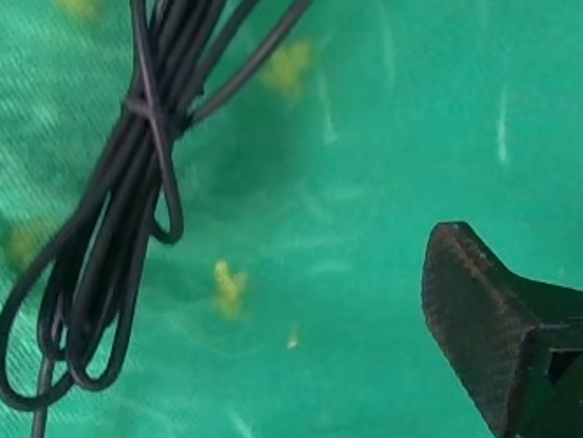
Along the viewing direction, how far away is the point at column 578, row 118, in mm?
Estimated at 244 millimetres.

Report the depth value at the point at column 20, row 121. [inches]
I'd say 6.5 inches.

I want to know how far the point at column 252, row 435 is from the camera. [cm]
Looks like 21.7 centimetres.

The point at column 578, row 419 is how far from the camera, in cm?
Roughly 9.9 centimetres.

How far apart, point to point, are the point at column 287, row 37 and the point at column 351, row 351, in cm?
About 9.0 centimetres, straight-line.

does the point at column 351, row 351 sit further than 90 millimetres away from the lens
yes

